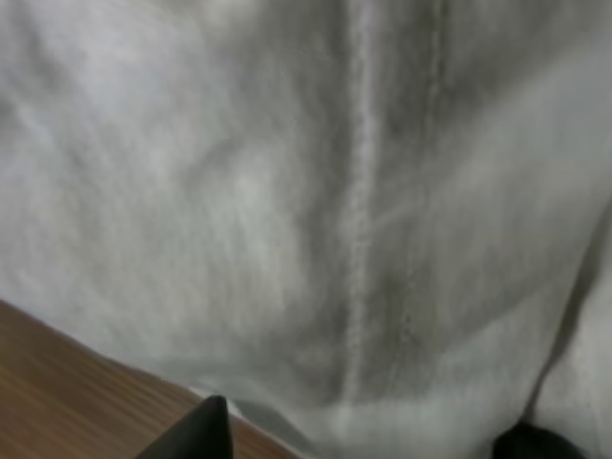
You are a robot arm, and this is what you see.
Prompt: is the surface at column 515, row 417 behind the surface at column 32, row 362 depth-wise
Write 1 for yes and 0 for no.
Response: 0

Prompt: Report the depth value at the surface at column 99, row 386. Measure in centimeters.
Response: 20.1

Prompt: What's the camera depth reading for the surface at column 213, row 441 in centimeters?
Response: 8.5

